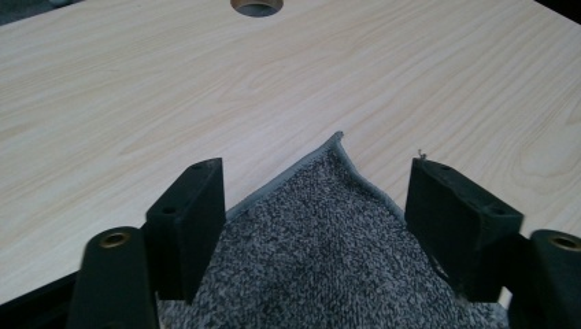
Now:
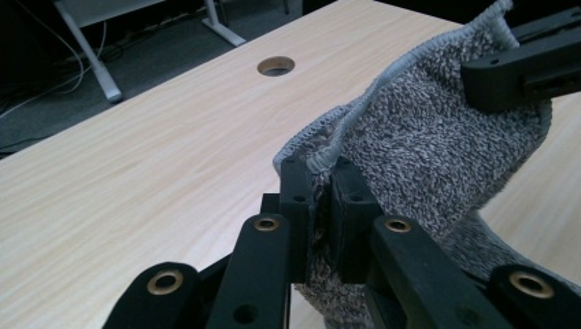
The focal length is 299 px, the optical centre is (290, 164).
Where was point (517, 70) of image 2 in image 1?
moved
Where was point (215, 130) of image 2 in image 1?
[158, 89]
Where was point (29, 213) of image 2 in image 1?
out of view
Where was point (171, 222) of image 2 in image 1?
[70, 234]
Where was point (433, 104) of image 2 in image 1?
moved
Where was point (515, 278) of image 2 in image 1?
on the gripper
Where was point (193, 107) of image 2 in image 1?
[131, 46]
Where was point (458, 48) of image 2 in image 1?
moved
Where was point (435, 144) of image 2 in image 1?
moved
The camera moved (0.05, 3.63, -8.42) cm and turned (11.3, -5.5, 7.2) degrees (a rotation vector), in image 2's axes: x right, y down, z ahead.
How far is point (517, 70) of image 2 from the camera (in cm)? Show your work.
In image 1: it moved, so can't triangulate
Depth by eye: about 11.0 cm
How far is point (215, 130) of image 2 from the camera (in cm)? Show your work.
In image 1: (158, 89)
Lens distortion: small
With the camera's turn undone = (158, 89) rotated by (-11.3, 5.5, -7.2) degrees = (189, 165)
Disparity in y = 165 - 130 = 35 px
Pixels from centre = 165 - 164 = 1 px
Depth = (focal length * move down - pixels from centre * move ahead) / disparity = (299 * 3.63 - 1 * (-8.42)) / 35 = (1085.37 - (-8.42)) / 35 = 1093.79 / 35 = 31.3 cm
